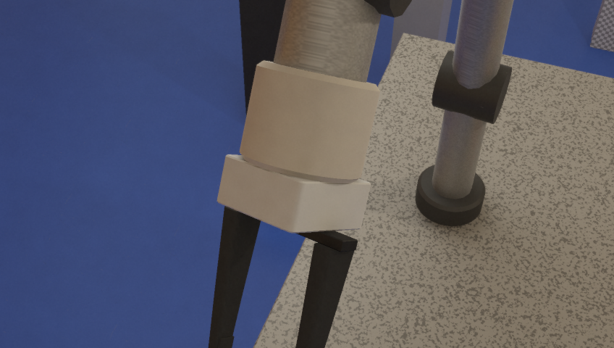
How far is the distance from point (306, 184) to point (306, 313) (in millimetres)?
69

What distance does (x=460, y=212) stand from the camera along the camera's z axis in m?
0.961

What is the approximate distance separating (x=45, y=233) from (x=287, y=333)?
1.315 meters

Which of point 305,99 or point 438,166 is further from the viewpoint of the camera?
point 438,166

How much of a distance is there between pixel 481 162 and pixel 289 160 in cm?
72.6

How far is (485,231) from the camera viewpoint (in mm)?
978

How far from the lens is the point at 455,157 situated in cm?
92.0

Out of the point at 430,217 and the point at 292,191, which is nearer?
the point at 292,191

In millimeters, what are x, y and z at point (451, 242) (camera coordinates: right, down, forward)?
(179, 85, 965)

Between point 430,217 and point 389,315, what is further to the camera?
point 430,217

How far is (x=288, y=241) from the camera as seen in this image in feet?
6.563

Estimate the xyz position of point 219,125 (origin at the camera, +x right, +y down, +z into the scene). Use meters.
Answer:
(-0.261, -0.145, 2.309)

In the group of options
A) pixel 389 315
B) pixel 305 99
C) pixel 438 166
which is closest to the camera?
pixel 305 99

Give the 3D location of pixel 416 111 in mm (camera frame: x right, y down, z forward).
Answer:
(160, -92, 1138)

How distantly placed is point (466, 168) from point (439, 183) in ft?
0.148

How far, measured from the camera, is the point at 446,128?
905 millimetres

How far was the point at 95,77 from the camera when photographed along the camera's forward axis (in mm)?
2459

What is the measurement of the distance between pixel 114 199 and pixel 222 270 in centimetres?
172.3

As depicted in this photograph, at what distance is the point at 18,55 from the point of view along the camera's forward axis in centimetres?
253.7

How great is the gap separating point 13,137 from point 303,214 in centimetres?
206.8

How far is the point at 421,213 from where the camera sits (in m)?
0.993

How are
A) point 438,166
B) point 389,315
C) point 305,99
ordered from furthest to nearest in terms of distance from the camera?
1. point 438,166
2. point 389,315
3. point 305,99

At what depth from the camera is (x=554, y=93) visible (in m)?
1.169
